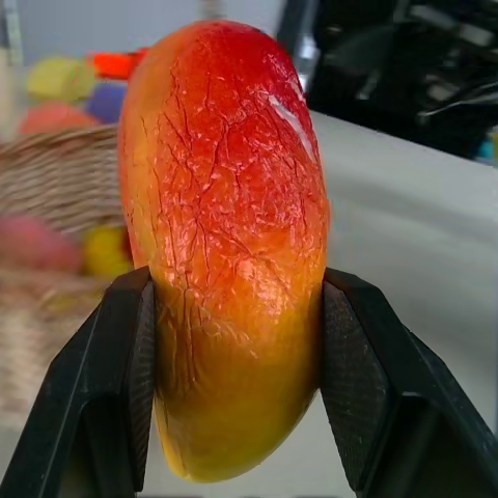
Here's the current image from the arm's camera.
Input: gripper aperture needed for the mango located at (225,199)?
Output: In reality, the mango located at (225,199) is 42 mm wide.
Input: Estimate the physical length of the mango located at (225,199) from the picture.
Output: The estimate for the length of the mango located at (225,199) is 97 mm.
